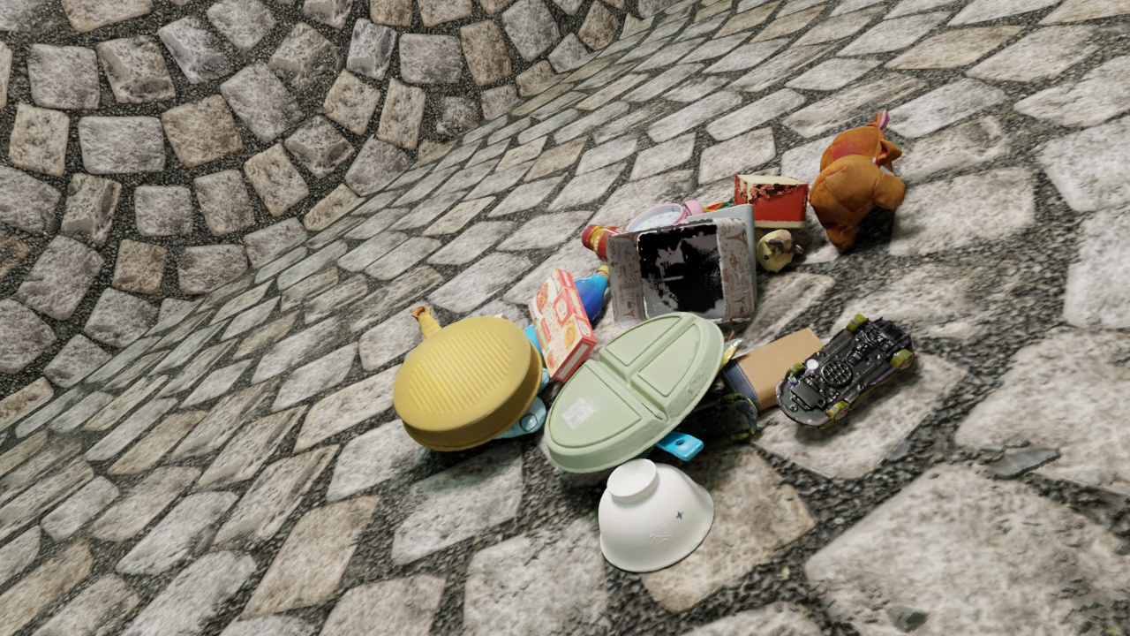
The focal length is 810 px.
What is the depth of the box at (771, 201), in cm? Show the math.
Edge pixels: (733, 201), (807, 201)
Physical span ≈ 10.4 cm
Apparent span = 807 - 733 = 74 px
Depth = focal length · physical span / apparent span = 810 · 10.4 / 74 = 113.8 cm
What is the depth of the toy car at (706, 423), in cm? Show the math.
Edge pixels: (656, 447), (757, 408)
Physical span ≈ 11.3 cm
Apparent span = √((757 - 656)² + (447 - 408)²) = 108 px
Depth = focal length · physical span / apparent span = 810 · 11.3 / 108 = 84.8 cm
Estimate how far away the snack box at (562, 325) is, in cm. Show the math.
Edge pixels: (547, 278), (575, 370)
Physical span ≈ 12.7 cm
Apparent span = √((575 - 547)² + (370 - 278)²) = 96 px
Depth = focal length · physical span / apparent span = 810 · 12.7 / 96 = 107.2 cm
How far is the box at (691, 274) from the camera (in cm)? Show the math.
Edge pixels: (608, 265), (755, 265)
Physical span ≈ 18.7 cm
Apparent span = 755 - 608 = 147 px
Depth = focal length · physical span / apparent span = 810 · 18.7 / 147 = 103.0 cm
